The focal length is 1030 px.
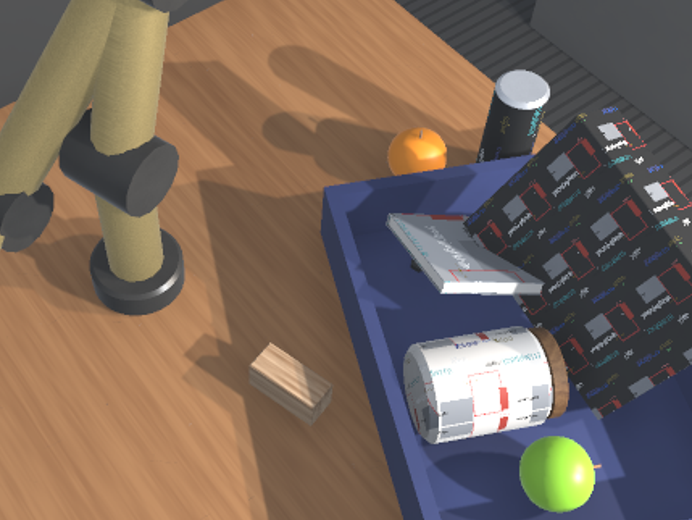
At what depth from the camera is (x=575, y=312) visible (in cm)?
93.9

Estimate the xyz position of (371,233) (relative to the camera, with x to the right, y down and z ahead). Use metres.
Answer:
(0.026, -0.028, 1.082)

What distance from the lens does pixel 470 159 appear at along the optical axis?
1.154 m

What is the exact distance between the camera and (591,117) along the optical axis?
0.897m

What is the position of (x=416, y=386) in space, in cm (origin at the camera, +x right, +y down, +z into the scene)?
(6.2, 11.1, 91.7)

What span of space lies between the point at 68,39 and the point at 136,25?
6.0cm

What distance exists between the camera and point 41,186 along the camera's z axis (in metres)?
0.915

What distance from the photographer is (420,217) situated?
1.024 m

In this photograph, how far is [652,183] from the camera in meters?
0.888

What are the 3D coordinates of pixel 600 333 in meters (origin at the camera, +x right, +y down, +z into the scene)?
(0.220, 0.064, 0.925)

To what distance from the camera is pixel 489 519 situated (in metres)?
0.910

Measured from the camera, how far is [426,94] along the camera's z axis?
120.8 centimetres

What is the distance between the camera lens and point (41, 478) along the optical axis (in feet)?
2.958
